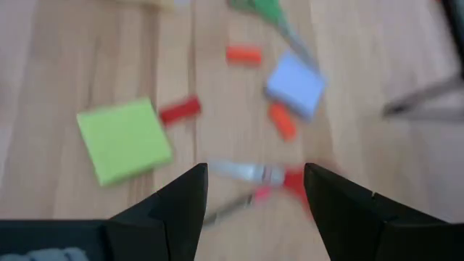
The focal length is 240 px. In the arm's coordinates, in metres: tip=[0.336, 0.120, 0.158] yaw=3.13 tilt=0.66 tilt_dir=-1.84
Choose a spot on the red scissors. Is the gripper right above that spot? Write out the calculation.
Red scissors: at (290, 177)
Where the gripper would land: (213, 187)
Offset right in the picture ≈ 0.094 m
Offset up in the picture ≈ 0.013 m
Picture right, in the arm's axes = (cos(yaw), sin(yaw)) = (cos(3.13), sin(3.13)) = (-1.000, 0.012)
Picture up, in the arm's axes = (-sin(yaw), cos(yaw)) = (-0.012, -1.000)
Move = offset right × picture right + offset up × picture up = 0.094 × (-1.000, 0.012) + 0.013 × (-0.012, -1.000) = (-0.094, -0.012) m
Target = tip + move = (0.336, 0.120) + (-0.094, -0.012) = (0.242, 0.108) m
Distance to move = √((-0.094)² + (-0.012)²) = 0.095 m
Lined up (within 0.02 m)? 0.095 ≥ 0.02, so no
